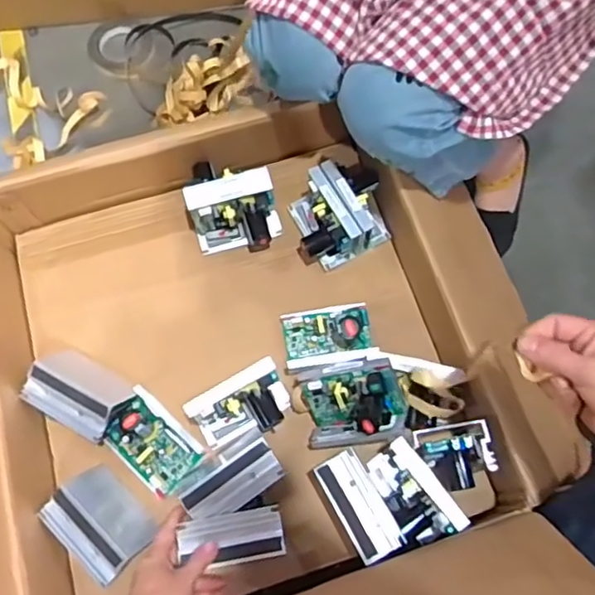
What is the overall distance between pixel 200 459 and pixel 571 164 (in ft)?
2.485

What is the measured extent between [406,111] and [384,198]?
184 millimetres

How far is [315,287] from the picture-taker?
829 mm

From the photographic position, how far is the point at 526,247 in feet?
3.439

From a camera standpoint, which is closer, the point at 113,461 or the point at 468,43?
the point at 468,43

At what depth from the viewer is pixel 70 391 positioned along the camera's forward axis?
0.708 meters

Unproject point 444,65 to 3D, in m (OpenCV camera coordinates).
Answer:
(0.149, -0.235, 0.612)

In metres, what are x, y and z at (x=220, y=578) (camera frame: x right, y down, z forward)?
(-0.085, 0.312, 0.671)

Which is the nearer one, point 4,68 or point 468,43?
point 468,43

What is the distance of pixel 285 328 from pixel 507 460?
0.310 meters

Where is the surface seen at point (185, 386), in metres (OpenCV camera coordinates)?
(-0.139, 0.110, 0.747)

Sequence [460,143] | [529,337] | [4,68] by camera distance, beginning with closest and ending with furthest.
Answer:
1. [529,337]
2. [460,143]
3. [4,68]

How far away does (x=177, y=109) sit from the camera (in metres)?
1.055

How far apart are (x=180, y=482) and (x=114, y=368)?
16.1 cm

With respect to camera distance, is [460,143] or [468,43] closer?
[468,43]

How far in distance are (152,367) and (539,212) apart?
2.265 ft

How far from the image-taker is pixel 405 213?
29.39 inches

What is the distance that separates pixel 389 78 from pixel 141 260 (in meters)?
0.396

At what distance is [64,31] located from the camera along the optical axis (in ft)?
3.885

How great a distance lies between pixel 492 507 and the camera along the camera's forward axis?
0.712 metres

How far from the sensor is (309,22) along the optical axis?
655 millimetres

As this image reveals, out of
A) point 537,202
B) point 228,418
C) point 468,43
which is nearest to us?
point 468,43

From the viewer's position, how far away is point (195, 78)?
3.444 ft
